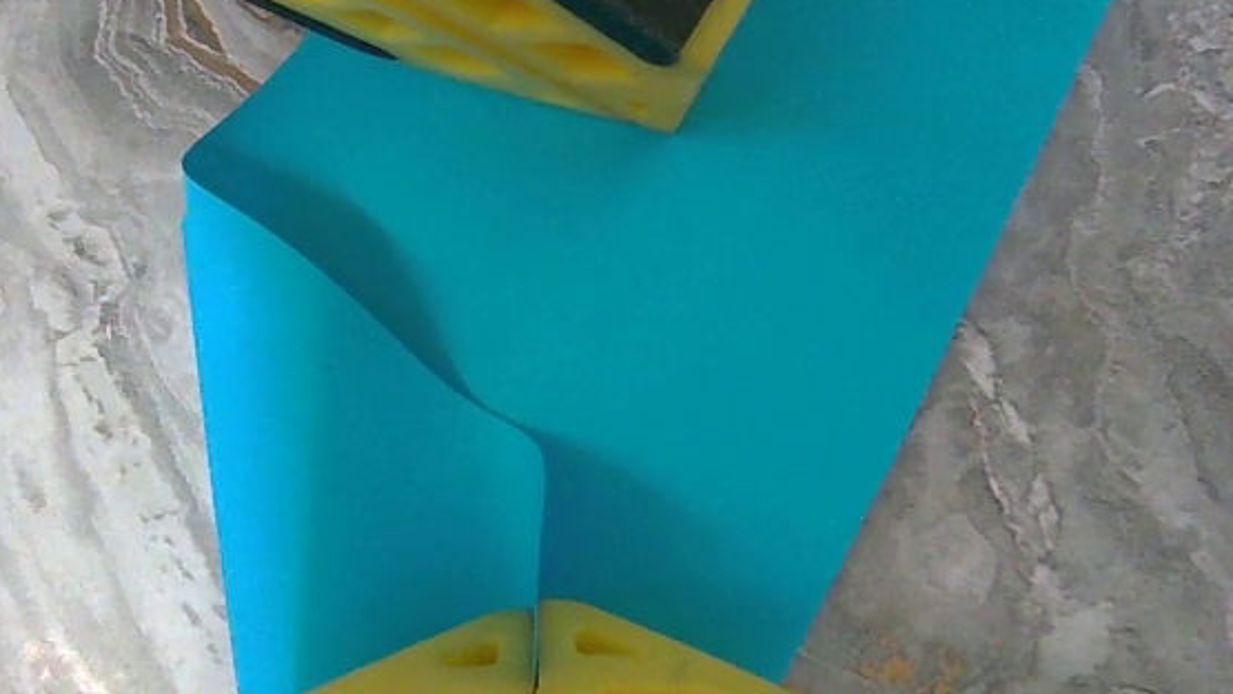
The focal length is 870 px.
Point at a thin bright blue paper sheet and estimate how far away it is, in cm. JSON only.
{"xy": [526, 349], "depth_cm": 10.8}
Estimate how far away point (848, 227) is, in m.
0.104
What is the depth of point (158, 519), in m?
0.111
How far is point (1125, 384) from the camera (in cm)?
9.9
